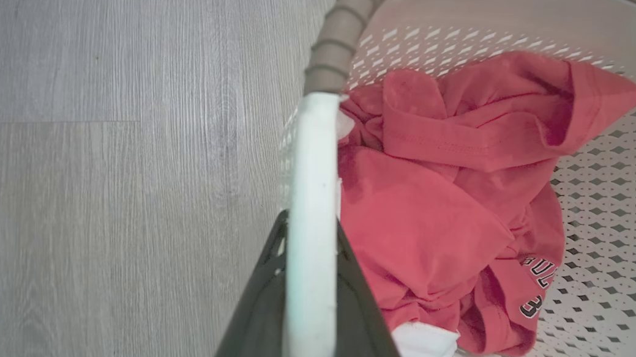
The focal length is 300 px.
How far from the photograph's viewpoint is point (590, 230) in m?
0.233

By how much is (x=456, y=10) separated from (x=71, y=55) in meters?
0.438

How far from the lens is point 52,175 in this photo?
33.0 centimetres

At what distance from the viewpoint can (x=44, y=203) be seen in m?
0.323

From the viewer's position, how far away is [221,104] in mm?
403

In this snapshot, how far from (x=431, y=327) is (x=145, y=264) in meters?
0.313

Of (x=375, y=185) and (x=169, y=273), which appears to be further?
(x=169, y=273)

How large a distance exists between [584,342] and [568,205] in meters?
0.106

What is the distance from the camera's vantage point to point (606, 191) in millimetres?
223

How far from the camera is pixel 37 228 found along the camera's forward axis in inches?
12.45

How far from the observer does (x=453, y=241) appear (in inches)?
6.96

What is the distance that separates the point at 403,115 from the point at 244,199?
268mm

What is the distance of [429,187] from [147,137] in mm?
343

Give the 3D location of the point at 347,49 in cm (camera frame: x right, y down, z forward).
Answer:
(0.8, -3.6, 8.3)

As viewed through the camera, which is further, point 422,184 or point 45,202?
point 45,202

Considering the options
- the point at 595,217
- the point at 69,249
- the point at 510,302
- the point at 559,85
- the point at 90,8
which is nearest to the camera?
the point at 559,85

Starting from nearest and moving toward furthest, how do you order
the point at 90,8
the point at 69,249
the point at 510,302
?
the point at 510,302 → the point at 69,249 → the point at 90,8

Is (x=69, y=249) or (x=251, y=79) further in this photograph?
(x=251, y=79)

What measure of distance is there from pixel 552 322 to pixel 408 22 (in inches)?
9.55

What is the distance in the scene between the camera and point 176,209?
0.362 m

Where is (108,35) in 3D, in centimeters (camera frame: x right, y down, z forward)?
(-27.2, -18.6, 37.3)

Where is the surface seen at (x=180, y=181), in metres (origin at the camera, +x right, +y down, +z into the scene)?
(-0.173, 0.003, 0.370)

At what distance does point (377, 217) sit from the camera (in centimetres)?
17.5
